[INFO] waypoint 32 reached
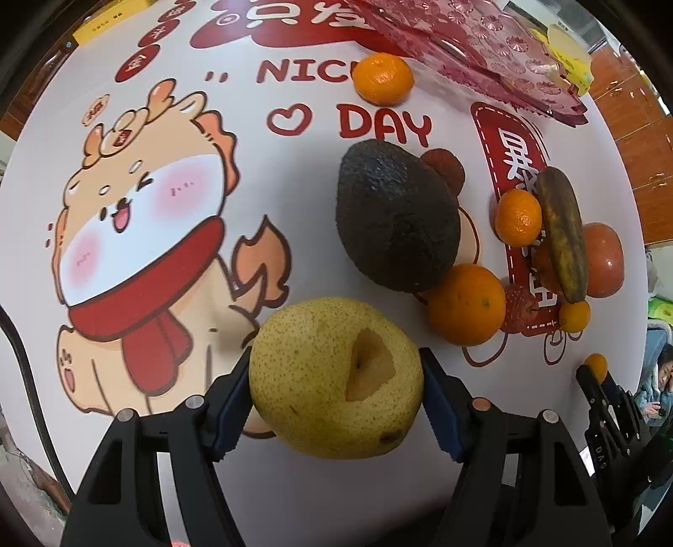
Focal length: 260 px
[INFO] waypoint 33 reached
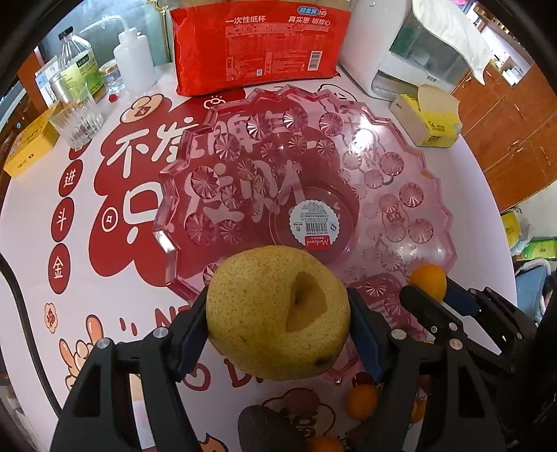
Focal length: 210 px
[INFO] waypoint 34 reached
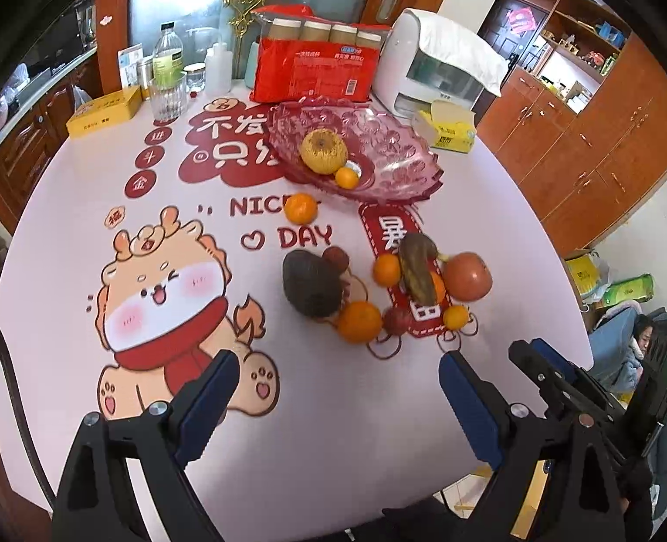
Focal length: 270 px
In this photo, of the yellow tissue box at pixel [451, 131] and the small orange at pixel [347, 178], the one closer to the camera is the small orange.
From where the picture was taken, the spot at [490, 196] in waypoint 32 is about 15.8 cm away.
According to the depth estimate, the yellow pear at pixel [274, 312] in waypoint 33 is 7.5 cm from the camera.
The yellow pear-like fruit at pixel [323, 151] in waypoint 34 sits 34.8 cm from the camera.
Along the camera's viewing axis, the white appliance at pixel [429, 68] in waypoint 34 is 45.7 cm out.
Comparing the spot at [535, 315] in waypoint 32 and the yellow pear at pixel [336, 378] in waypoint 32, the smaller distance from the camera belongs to the yellow pear at pixel [336, 378] in waypoint 32.
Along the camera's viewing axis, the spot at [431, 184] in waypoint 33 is 19.1 cm out.
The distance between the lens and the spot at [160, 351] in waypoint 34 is 22.3 cm.
